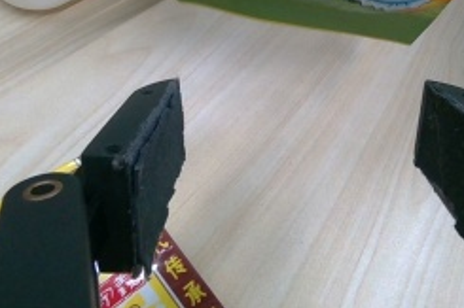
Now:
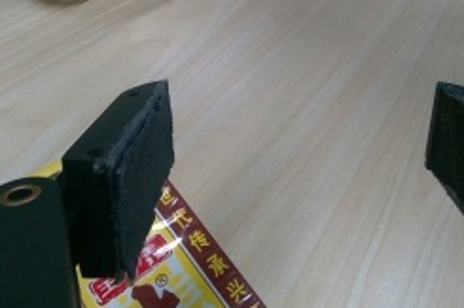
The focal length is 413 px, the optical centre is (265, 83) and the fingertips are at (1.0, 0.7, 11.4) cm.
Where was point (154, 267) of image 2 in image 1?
[127, 297]
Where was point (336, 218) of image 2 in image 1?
[324, 233]
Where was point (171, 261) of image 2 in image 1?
[145, 291]
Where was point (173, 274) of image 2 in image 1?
[146, 305]
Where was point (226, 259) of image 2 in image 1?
[204, 286]
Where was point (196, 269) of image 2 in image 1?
[171, 298]
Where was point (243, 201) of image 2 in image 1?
[226, 217]
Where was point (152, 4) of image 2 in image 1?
[133, 11]
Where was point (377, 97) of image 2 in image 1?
[370, 100]
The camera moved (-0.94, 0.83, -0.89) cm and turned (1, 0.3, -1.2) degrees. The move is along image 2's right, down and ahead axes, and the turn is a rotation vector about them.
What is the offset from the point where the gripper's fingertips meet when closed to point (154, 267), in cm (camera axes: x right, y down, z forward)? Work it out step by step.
Same point in image 1: (127, 297)
Lens distortion: small
With the camera's turn undone = (127, 297) rotated by (-1, -0.3, 1.2) degrees = (119, 304)
Parallax in y = 304 - 267 = 37 px
Pixels from centre = 304 - 83 = 221 px
Depth = (focal length * move down - pixels from centre * move ahead) / parallax = (413 * 0.83 - 221 * (-0.89)) / 37 = (342.79 - (-196.69)) / 37 = 539.48 / 37 = 14.6 cm
Right of the camera = (x - centre x) * depth / focal length = (154 - 265) * 14.6 / 413 = -3.9 cm
Down from the camera = (y - centre y) * depth / focal length = (267 - 83) * 14.6 / 413 = 6.5 cm
Offset = (right, down, depth) - fingertips = (-3.9, 6.5, 14.6) - (1.0, 0.7, 11.4) = (-4.9, 5.8, 3.2) cm
If I closed now, would that point be between the fingertips? no
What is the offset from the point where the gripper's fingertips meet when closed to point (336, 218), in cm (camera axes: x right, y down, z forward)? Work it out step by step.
Same point in image 1: (324, 233)
Lens distortion: small
With the camera's turn undone = (324, 233) rotated by (-1, -0.3, 1.2) degrees = (319, 242)
Parallax in y = 242 - 218 = 24 px
Pixels from centre = 242 - 83 = 159 px
Depth = (focal length * move down - pixels from centre * move ahead) / parallax = (413 * 0.83 - 159 * (-0.89)) / 24 = (342.79 - (-141.51)) / 24 = 484.3 / 24 = 20.2 cm
Right of the camera = (x - centre x) * depth / focal length = (336 - 265) * 20.2 / 413 = 3.5 cm
Down from the camera = (y - centre y) * depth / focal length = (218 - 83) * 20.2 / 413 = 6.6 cm
Offset = (right, down, depth) - fingertips = (3.5, 6.6, 20.2) - (1.0, 0.7, 11.4) = (2.5, 5.9, 8.8) cm
If I closed now, would that point be between the fingertips? no
